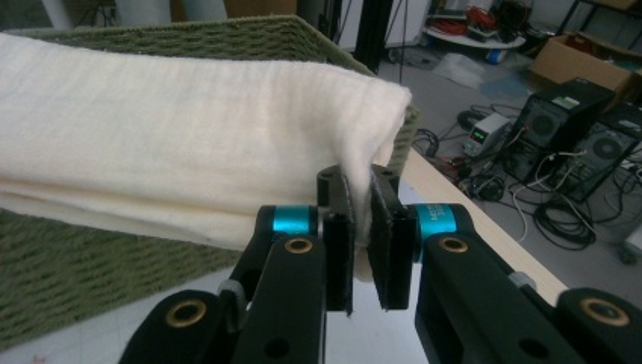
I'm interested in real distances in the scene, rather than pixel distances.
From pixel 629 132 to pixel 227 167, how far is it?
1570 millimetres

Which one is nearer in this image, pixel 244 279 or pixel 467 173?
pixel 244 279

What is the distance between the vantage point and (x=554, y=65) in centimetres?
206.0

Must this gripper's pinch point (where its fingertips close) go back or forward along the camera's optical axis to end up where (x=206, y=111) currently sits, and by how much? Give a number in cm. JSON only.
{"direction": "forward", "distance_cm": 1.9}

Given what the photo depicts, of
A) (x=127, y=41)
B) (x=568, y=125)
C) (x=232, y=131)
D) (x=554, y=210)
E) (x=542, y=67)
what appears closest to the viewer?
(x=232, y=131)

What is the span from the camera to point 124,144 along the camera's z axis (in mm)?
128

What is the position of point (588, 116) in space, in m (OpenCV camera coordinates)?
(1.060, -0.259, 1.292)

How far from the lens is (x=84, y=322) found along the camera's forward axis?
0.244m

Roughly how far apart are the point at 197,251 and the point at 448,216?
22.8 cm

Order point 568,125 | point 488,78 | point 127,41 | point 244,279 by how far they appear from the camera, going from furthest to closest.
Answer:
1. point 488,78
2. point 568,125
3. point 127,41
4. point 244,279

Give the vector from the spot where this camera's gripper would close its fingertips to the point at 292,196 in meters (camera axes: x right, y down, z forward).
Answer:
(-0.019, -0.001, 0.009)

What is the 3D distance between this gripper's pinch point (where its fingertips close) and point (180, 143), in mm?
67

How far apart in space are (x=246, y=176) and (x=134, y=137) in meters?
0.049

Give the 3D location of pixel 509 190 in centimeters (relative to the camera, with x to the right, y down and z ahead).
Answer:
(82.5, 3.9, 143.0)

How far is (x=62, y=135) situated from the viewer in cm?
13.1

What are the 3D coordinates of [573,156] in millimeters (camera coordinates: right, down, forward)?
(1024, -99, 1323)

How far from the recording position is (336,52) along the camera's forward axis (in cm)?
35.9

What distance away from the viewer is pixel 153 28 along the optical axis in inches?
14.68

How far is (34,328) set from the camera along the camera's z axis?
22.6cm

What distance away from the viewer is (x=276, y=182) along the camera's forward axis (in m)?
0.121

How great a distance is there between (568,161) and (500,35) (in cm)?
153.1

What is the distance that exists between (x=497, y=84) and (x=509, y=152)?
1.011 meters

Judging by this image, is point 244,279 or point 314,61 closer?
point 244,279

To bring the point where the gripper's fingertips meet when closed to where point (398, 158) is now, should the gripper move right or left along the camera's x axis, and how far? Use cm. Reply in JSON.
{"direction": "right", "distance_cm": 6.4}

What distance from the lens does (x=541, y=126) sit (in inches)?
51.36

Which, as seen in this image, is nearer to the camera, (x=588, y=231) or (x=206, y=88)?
(x=206, y=88)

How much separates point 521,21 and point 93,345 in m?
3.206
